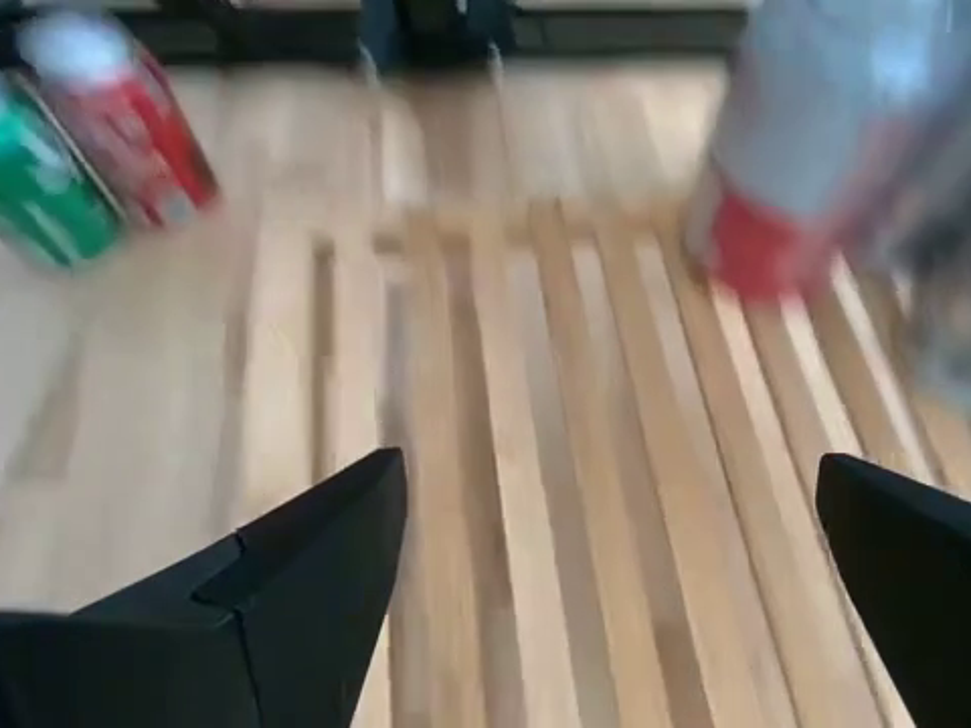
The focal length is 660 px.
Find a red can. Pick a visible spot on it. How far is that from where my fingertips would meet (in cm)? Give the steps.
Where the fingertips would meet: at (630, 475), depth: about 10.9 cm
Red can: at (106, 92), depth: about 37.2 cm
Forward = object depth - fingertip depth = 37.2 - 10.9 = 26.3 cm
Right of the fingertips: about -27.5 cm
Down from the fingertips: about -17.4 cm
Distance = sqrt(forward^2 + right^2 + down^2) = sqrt(26.3^2 + (-27.5)^2 + (-17.4)^2) = 41.8 cm
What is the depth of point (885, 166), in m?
0.21
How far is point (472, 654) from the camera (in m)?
0.20
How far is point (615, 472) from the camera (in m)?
0.23
